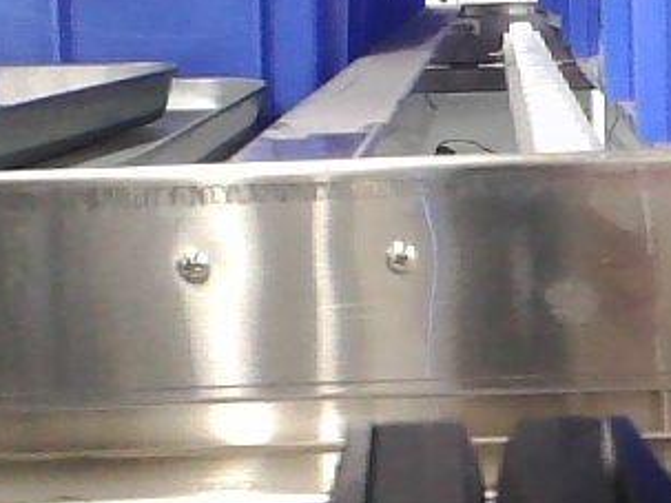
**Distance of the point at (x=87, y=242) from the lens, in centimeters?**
Somewhere near 30.1 centimeters.

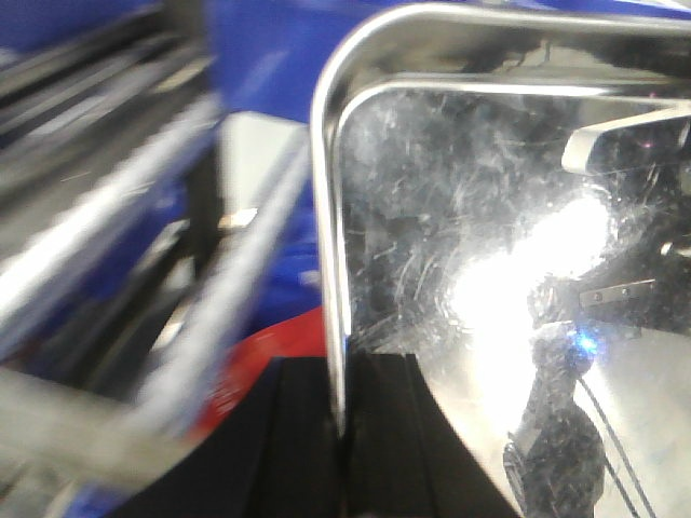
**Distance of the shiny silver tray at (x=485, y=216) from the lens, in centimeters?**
Somewhere near 15.2 centimeters.

